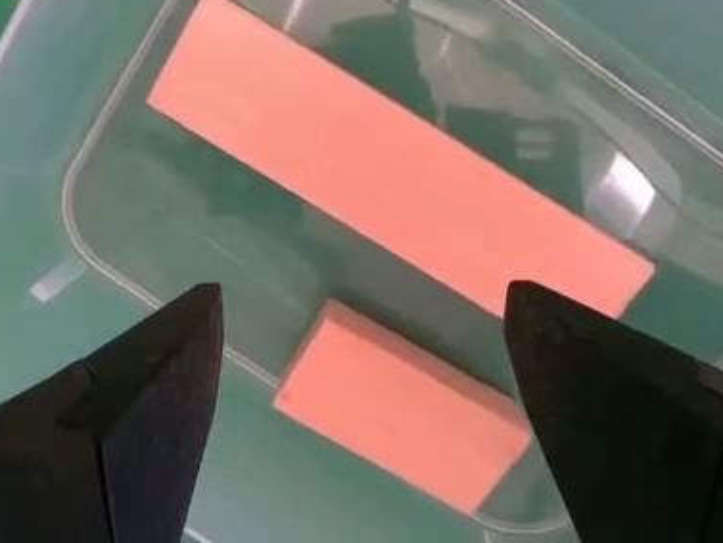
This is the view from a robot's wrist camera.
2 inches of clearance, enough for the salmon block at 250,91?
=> Yes.
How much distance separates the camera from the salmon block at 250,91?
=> 5.4 inches.
